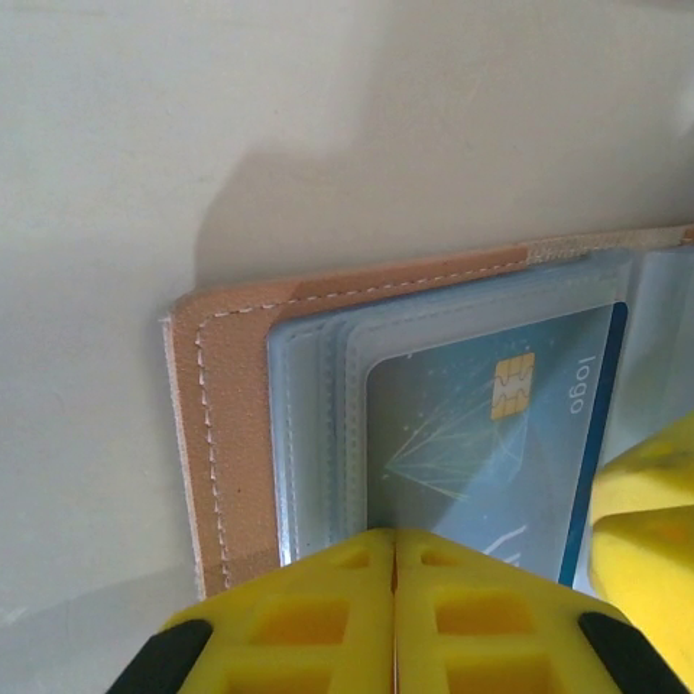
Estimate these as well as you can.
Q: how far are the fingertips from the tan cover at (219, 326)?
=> Around 1.9 in.
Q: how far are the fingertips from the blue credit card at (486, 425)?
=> Around 1.0 in.
